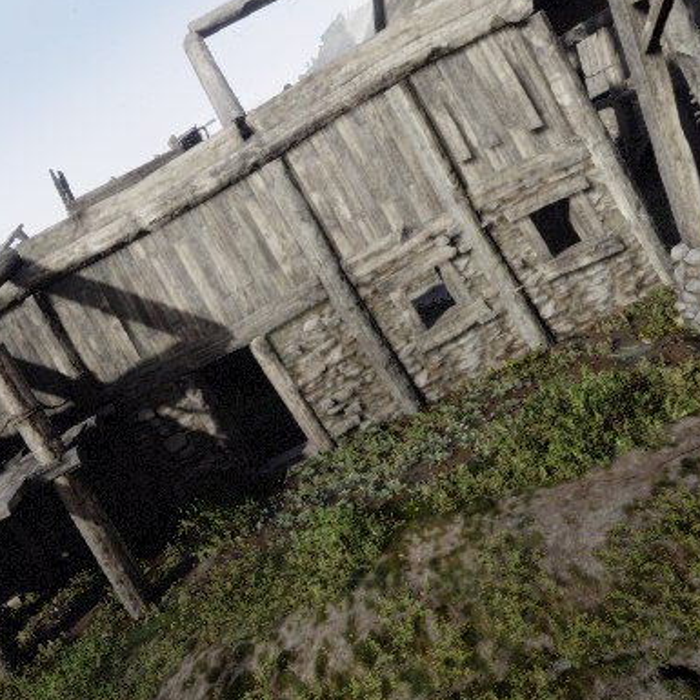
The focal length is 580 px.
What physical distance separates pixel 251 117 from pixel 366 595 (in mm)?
7627

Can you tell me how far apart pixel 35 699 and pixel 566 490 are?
7.39 metres

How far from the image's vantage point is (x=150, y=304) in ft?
32.3

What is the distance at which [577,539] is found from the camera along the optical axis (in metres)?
6.19

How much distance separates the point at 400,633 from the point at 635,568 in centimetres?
227

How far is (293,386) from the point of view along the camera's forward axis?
33.9 ft

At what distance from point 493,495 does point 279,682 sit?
330cm

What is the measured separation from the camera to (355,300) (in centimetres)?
1009

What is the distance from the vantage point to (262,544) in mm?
8784

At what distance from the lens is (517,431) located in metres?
7.90

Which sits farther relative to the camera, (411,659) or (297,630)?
(297,630)

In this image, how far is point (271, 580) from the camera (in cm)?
770

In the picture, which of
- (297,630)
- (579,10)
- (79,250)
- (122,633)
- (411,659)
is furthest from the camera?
(579,10)

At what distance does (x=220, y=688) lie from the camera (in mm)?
6276

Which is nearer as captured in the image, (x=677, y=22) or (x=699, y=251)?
(x=699, y=251)

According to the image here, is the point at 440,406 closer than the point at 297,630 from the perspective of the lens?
No

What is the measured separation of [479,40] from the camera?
9.73 meters

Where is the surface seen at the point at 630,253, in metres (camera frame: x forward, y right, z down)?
(10.66, 4.74, -1.66)

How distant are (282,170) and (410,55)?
107 inches

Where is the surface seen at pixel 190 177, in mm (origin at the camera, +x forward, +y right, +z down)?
(9575, -2733, -2914)

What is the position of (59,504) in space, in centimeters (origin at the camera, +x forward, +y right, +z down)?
(1032, -547, 289)

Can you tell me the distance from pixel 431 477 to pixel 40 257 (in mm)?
7367

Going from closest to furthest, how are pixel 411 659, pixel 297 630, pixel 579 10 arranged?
pixel 411 659
pixel 297 630
pixel 579 10
